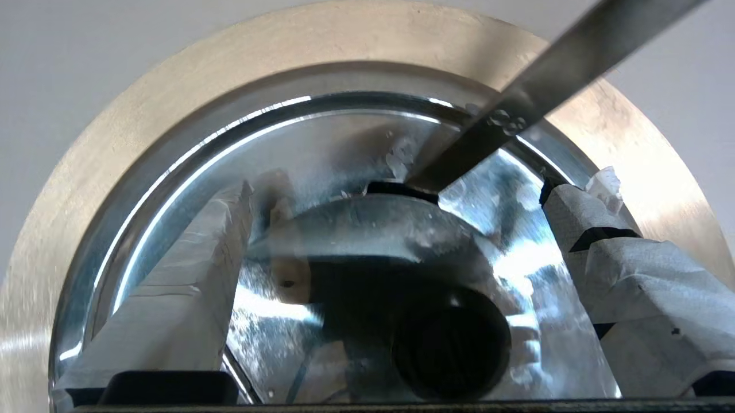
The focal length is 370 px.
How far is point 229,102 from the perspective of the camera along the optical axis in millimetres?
143

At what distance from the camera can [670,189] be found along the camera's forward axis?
0.471ft

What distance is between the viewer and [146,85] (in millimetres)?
151

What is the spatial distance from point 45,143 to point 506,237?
0.199m

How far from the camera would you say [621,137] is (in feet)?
0.475

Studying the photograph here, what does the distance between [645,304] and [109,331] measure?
9.8 centimetres

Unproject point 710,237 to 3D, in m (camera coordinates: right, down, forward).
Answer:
(0.133, 0.012, 0.143)

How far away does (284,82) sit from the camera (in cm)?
14.4

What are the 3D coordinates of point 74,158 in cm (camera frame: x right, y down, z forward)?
(-12.1, -2.0, 14.9)

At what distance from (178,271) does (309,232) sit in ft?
0.170

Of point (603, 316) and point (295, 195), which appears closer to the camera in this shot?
point (603, 316)

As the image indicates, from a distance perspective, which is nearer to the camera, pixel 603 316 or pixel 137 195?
pixel 603 316

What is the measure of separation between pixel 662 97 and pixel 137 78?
228 millimetres

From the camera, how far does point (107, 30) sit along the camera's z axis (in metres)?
0.163

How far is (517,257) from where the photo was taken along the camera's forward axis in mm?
125

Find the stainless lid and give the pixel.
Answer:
(355, 229)

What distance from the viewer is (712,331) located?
6.1 cm
